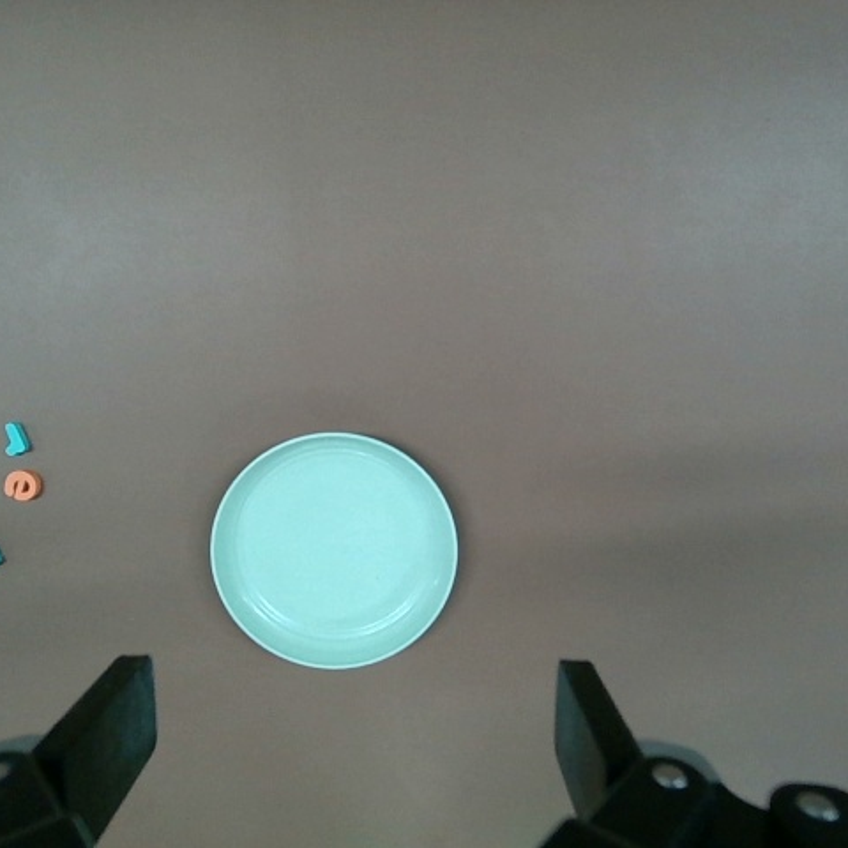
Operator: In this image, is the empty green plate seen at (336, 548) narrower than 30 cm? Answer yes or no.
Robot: Yes
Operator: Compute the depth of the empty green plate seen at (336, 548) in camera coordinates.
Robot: 57.1 cm
